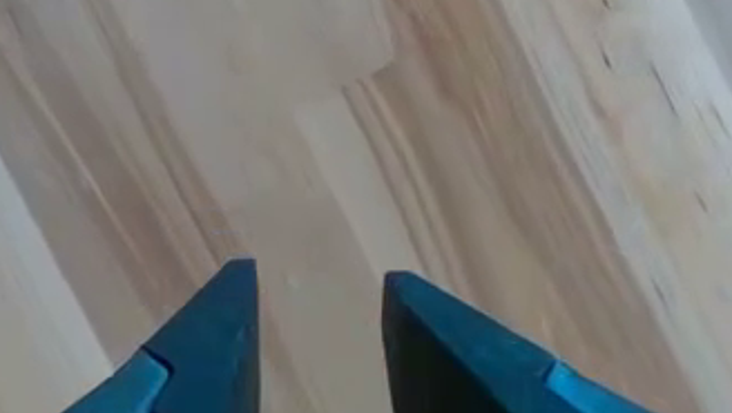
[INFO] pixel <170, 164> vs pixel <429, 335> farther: pixel <170, 164>
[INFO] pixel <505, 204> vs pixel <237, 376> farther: pixel <505, 204>
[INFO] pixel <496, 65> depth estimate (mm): 244
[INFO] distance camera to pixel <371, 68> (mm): 236
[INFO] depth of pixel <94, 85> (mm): 219
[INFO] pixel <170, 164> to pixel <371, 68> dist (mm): 72
